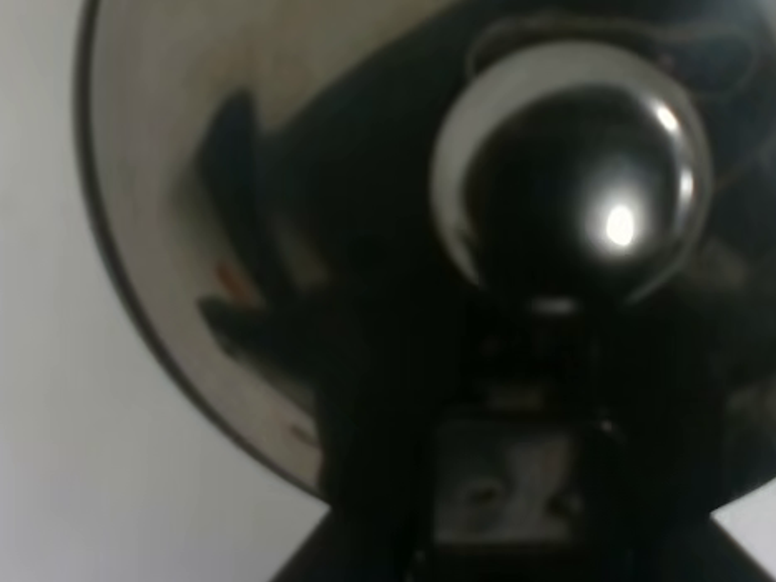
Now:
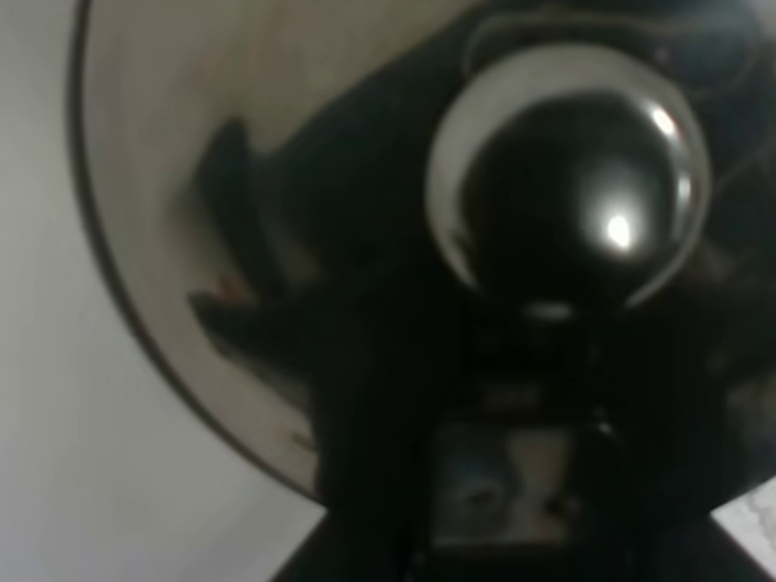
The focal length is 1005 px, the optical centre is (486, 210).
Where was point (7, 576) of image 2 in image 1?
[147, 445]
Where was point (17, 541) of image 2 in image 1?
[158, 415]
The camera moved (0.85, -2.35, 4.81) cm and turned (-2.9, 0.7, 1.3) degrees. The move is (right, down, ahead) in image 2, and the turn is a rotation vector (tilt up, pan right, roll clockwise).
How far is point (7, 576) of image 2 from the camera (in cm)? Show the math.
Same point in image 1: (147, 445)
Lens distortion: small
Corrected for the turn = (147, 445) rotated by (2.9, -0.7, -1.3) degrees = (142, 400)
Shift in y = 400 - 576 = -176 px
Pixels from centre = 400 - 210 = 190 px
Depth = (focal length × move down - pixels from centre × move ahead) / shift = (1005 × (-2.35) - 190 × 4.81) / (-176) = (-2361.75 - 913.9) / (-176) = -3275.65 / (-176) = 18.6 cm
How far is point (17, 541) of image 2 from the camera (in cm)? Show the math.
Same point in image 1: (158, 415)
Lens distortion: small
Corrected for the turn = (158, 415) rotated by (2.9, -0.7, -1.3) degrees = (152, 371)
Shift in y = 371 - 541 = -170 px
Pixels from centre = 371 - 210 = 161 px
Depth = (focal length × move down - pixels from centre × move ahead) / shift = (1005 × (-2.35) - 161 × 4.81) / (-170) = (-2361.75 - 774.41) / (-170) = -3136.16 / (-170) = 18.4 cm
